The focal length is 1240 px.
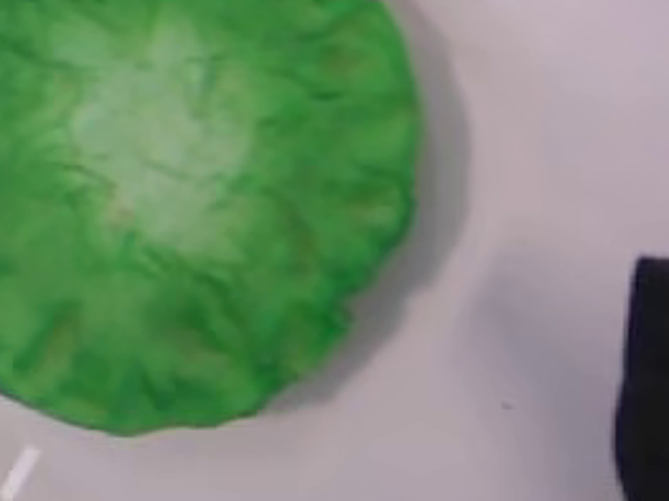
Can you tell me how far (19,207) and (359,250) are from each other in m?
0.076

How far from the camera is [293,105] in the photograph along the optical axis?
9.57 inches

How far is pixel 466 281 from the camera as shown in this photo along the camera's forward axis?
0.256 meters

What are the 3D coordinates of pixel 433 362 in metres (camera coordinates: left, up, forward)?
(-0.020, -0.022, 0.259)

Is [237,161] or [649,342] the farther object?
[237,161]

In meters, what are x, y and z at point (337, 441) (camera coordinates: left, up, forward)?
(0.000, -0.039, 0.268)

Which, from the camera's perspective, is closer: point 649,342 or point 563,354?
point 649,342

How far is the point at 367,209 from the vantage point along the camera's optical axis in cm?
24.0

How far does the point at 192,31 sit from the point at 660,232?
0.324 feet

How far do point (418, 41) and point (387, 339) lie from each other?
0.062 meters

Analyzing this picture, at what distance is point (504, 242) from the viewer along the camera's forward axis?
25.2 centimetres

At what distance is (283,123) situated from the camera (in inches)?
9.62

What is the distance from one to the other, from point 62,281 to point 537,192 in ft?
0.325

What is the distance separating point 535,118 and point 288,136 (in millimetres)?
49

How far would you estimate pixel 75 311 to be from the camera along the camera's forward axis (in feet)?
0.849

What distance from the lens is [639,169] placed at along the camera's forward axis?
24.2cm

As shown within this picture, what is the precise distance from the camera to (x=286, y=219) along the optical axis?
245mm

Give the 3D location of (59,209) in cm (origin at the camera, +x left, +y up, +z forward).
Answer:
(5.8, 0.8, 26.1)

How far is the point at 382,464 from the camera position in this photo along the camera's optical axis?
0.869ft
